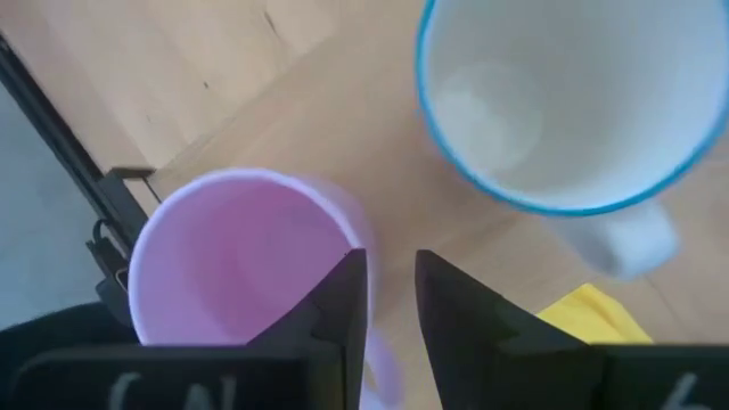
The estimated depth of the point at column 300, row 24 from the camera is 35.5cm.
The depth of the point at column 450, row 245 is 20.9cm.
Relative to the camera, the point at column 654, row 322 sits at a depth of 34.6cm.
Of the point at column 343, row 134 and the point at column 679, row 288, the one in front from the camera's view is the point at column 343, row 134.
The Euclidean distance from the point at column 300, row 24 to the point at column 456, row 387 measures 36.0cm.
